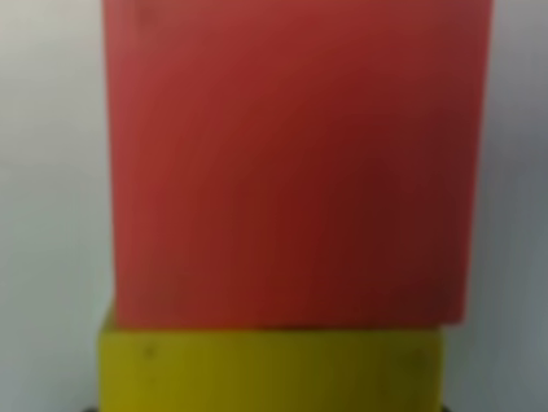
the depth at the surface at column 204, row 117? Give it in cm. Reply in plain English.
=> 8.3 centimeters, roughly.
Depth reading at the surface at column 137, row 127? Give it in cm. Reply in plain English.
=> It's 8.2 centimeters away.
Give the range difference of the surface at column 476, row 292 relative to the surface at column 398, row 22. Give it in cm. Reply in plain English.
=> It's 4.4 centimeters deeper.
Depth estimate for the surface at column 500, row 191, please. Give it in cm. Reply in plain English.
=> Looks like 12.4 centimeters.
How far does the surface at column 244, row 407 lie from the point of view of this shot? Give it in cm. Reply in plain English.
=> Estimated at 9.2 centimeters.
Checking: how far is the surface at column 332, row 169 from my camera right now? Give it in cm. Reply in plain English.
=> 8.6 centimeters.
Estimate the distance that separates the surface at column 476, row 292 and the surface at column 244, row 407. Give it in cm. Reply in plain English.
=> I'd say 5.0 centimeters.
